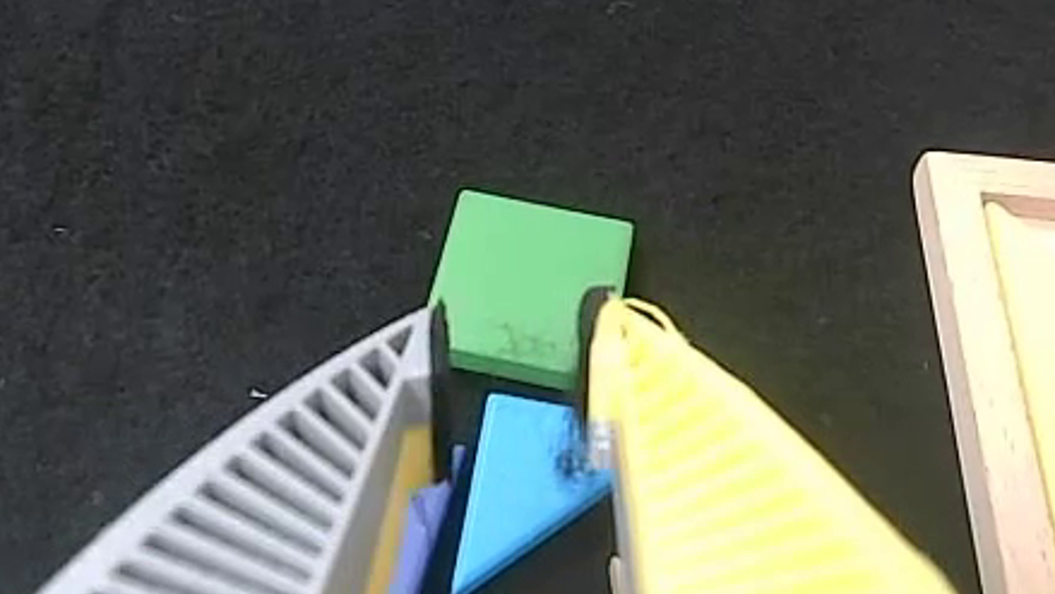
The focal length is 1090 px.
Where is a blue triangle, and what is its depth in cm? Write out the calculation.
Pixel: (517, 484)
Endpoints: (470, 494), (581, 516)
Size in the image = √((581 - 470)² + (516 - 494)²) = 113 px
Actual size ≈ 1.8 cm
Depth = focal length · actual size / size in the image = 1090 · 1.8 / 113 = 17.4 cm
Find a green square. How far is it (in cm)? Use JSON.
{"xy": [529, 268], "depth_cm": 20.3}
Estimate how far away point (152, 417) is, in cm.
19.2
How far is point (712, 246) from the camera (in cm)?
21.9
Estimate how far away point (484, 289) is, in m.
0.200
